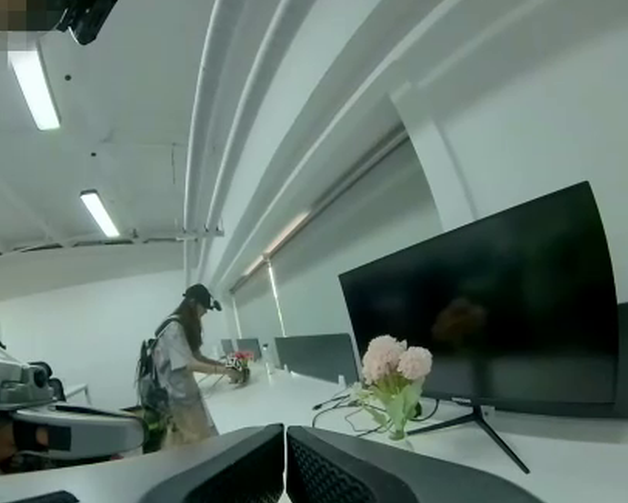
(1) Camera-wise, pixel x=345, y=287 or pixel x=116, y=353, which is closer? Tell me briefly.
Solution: Pixel x=345, y=287 is in front.
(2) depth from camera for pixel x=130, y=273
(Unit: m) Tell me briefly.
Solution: It's 3.37m away.
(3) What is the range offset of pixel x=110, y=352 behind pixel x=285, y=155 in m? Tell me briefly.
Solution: I'd say 1.31m.
